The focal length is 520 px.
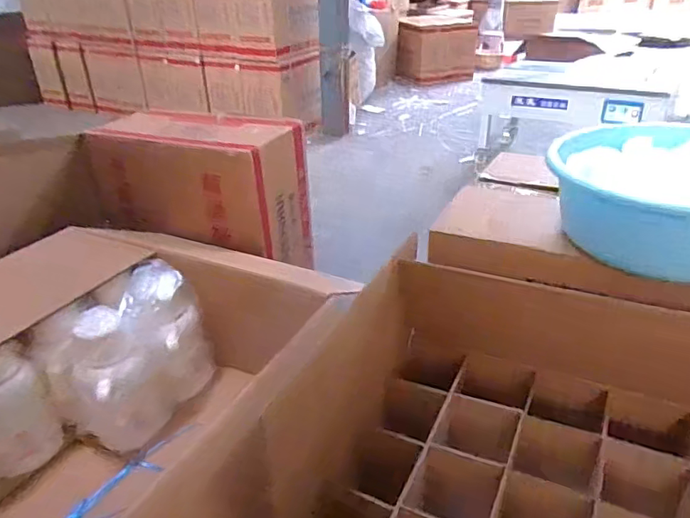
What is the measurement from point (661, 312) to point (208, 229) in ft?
3.19

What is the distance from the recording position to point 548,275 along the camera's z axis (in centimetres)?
88.9

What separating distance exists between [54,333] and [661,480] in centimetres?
95.0

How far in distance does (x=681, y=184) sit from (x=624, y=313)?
8.64 inches

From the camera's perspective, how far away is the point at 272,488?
0.64 metres

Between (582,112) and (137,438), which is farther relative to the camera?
(582,112)

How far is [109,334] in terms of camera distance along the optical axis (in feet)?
2.80

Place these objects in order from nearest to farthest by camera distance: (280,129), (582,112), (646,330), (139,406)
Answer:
(646,330) → (139,406) → (280,129) → (582,112)

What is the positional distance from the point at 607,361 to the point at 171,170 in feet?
3.36

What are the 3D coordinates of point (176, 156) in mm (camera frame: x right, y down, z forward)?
(-402, -243, 1231)

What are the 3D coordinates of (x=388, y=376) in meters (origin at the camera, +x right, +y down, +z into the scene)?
(0.073, 0.196, 0.861)

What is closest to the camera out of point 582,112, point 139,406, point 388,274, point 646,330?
point 388,274

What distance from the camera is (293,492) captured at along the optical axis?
2.204 ft

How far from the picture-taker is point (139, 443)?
0.95 m

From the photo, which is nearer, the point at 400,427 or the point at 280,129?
the point at 400,427

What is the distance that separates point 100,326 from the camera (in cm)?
86.0

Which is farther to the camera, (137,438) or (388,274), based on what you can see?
(137,438)

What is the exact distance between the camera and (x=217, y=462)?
0.59 m

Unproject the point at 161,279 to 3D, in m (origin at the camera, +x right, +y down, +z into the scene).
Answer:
(-0.326, 0.036, 0.918)

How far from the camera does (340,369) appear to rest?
0.71m

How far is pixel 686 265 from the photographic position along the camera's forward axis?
712 mm

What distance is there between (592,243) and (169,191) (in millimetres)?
967

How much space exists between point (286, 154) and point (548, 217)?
642 mm
